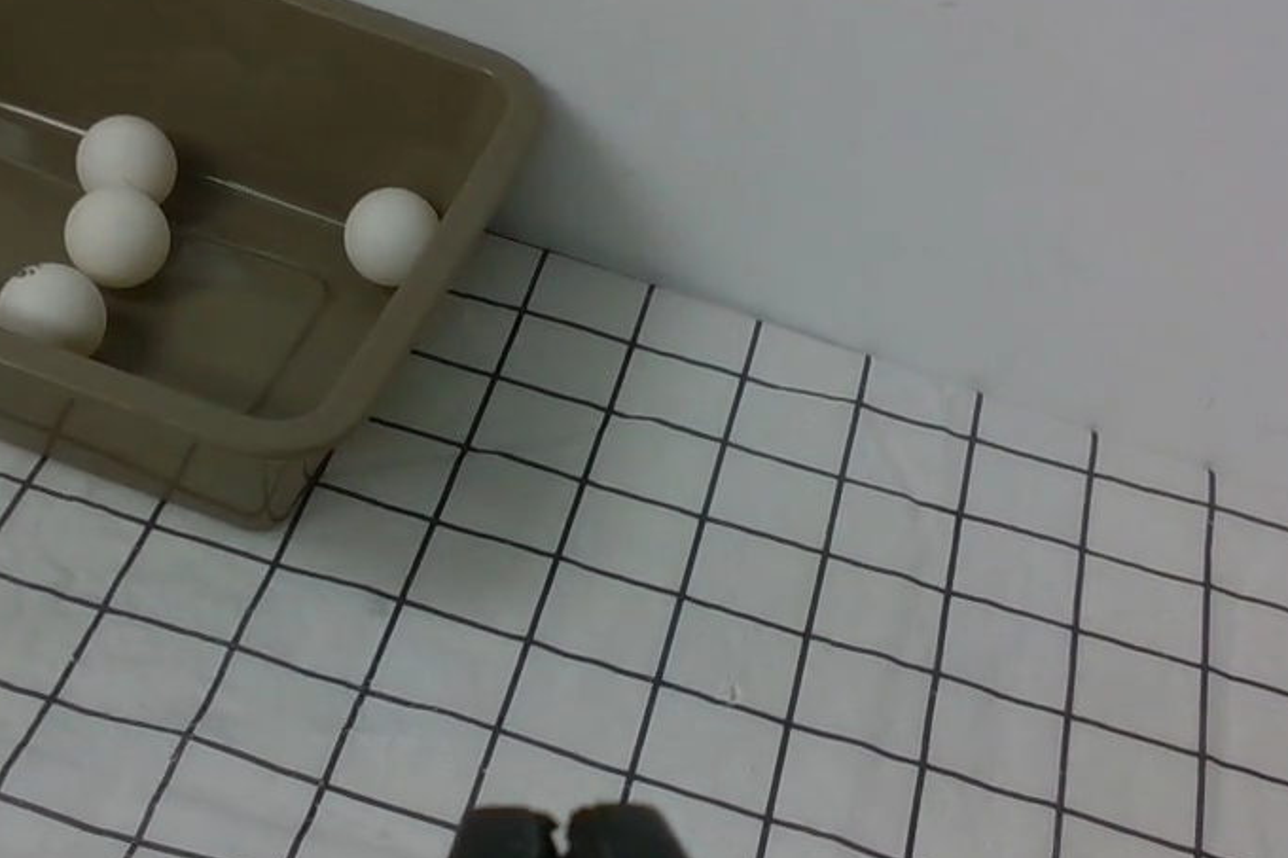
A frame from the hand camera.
The real width of the small matte white ball near 118,237 is roughly 40 mm.
Straight-line distance, the thin black grid near 968,518 to the small matte white ball near 118,237: 348 mm.
